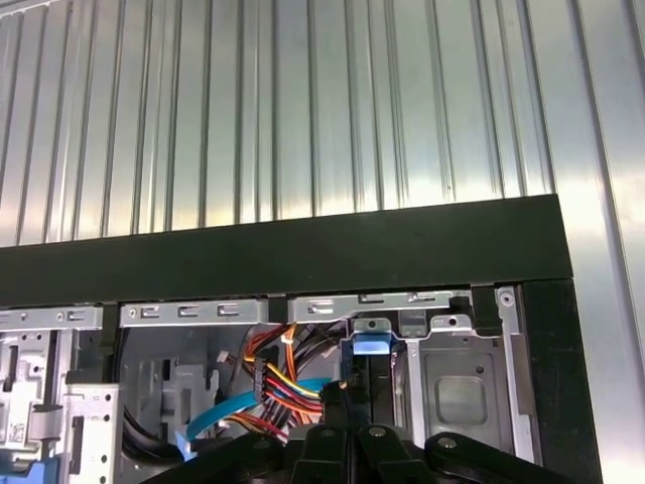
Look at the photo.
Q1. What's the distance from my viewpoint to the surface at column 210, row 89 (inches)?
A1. 16.9 inches from the camera.

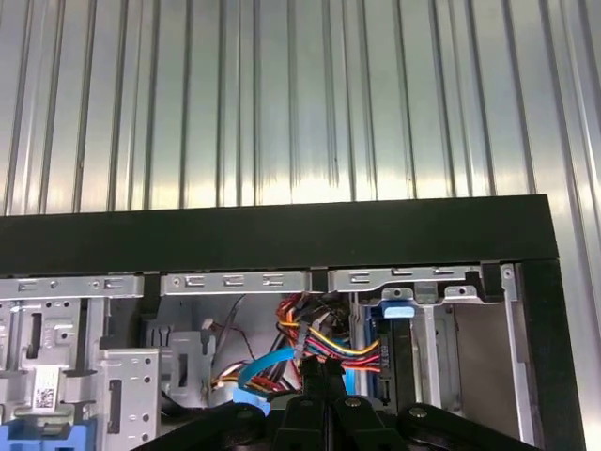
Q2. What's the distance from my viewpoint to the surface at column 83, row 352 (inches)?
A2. 8.3 inches from the camera.

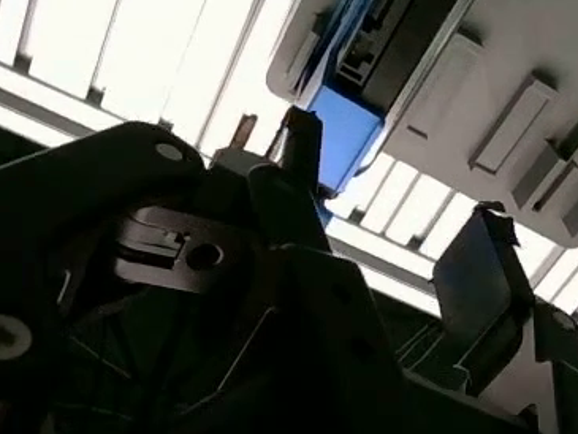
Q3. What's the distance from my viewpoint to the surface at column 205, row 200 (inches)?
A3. 4.2 inches from the camera.

